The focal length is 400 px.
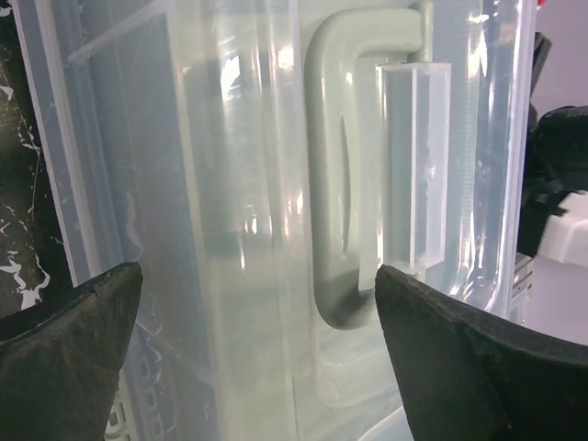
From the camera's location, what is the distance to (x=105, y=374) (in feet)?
0.367

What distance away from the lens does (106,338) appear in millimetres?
113

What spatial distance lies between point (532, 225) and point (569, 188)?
0.048m

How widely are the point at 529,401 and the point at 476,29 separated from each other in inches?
6.87

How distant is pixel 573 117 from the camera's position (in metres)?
0.351

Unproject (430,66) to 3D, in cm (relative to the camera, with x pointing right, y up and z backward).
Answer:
(5.1, 5.8, -15.4)

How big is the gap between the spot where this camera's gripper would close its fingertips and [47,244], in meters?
0.196

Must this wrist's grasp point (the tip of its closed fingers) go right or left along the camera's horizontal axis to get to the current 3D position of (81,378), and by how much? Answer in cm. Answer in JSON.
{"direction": "left", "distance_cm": 4.0}

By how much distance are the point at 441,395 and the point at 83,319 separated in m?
0.091

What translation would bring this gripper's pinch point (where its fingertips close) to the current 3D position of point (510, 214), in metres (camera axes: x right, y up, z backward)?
(0.127, 0.022, -0.067)

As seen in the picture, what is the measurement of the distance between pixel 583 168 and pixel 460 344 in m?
0.347

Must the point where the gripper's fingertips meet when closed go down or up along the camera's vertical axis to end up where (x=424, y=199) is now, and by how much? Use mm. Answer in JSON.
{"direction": "up", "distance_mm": 27}

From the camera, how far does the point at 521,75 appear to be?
0.196 m

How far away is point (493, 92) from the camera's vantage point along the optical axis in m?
0.198

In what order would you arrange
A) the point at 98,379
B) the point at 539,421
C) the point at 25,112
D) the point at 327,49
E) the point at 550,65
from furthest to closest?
the point at 550,65 → the point at 25,112 → the point at 327,49 → the point at 98,379 → the point at 539,421

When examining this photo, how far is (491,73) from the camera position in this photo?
0.642 feet

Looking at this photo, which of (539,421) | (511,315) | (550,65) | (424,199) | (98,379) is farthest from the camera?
(511,315)

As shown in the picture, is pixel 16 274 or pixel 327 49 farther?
pixel 16 274

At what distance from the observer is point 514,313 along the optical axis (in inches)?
31.39

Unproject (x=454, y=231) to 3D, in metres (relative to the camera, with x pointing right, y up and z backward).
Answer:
(0.076, -0.006, -0.196)

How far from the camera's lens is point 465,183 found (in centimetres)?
19.8

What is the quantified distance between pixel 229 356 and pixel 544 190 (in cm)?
38.0

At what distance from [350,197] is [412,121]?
1.50 inches

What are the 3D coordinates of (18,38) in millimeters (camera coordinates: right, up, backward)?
(-172, 115, -234)

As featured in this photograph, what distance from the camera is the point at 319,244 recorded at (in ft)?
0.498

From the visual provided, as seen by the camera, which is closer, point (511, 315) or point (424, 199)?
point (424, 199)

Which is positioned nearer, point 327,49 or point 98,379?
point 98,379
